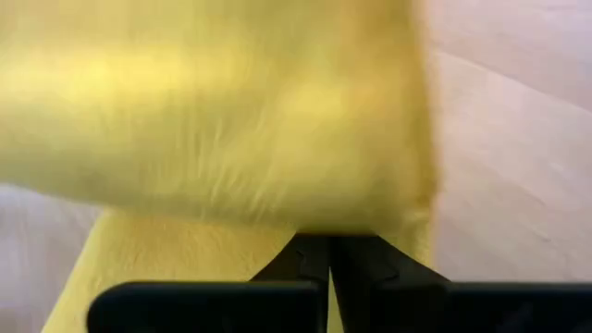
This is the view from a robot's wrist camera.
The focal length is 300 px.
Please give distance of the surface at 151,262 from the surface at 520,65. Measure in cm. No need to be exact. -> 19 cm
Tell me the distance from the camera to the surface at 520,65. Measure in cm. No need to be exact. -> 14 cm
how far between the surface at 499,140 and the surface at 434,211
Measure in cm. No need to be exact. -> 4 cm
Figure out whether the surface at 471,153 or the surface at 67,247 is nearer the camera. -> the surface at 471,153
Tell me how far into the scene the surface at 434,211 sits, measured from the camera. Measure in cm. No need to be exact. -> 12 cm
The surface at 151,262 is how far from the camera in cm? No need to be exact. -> 14 cm
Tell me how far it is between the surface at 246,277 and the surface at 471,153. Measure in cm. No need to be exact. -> 11 cm
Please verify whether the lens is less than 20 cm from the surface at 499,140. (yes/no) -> yes
